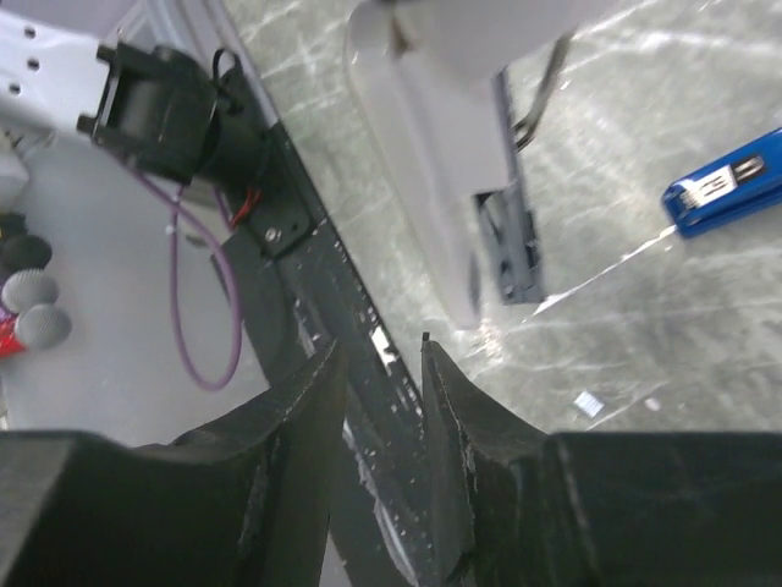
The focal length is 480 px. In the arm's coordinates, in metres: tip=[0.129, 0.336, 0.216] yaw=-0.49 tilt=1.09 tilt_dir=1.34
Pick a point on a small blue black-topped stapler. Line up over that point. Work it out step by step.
Small blue black-topped stapler: pixel (739, 184)
Spot straight below the gripper: (528, 358)
Offset right in the image ≈ 0.122 m
Offset up in the image ≈ 0.089 m
Image right, in the arm's axes = (cos(yaw), sin(yaw)) = (cos(-0.49), sin(-0.49)) = (0.882, -0.471)
Image up, in the arm's axes = (-sin(yaw), cos(yaw)) = (0.471, 0.882)
Move = offset right * image right + offset up * image up = 0.122 * (0.882, -0.471) + 0.089 * (0.471, 0.882) = (0.150, 0.021) m
New position = tip + move = (0.129, 0.336) + (0.150, 0.021) = (0.279, 0.357) m
Length of the move = sqrt(0.150^2 + 0.021^2) = 0.151 m
Lined up before the move (within 0.02 m)? 0.151 >= 0.02, so no
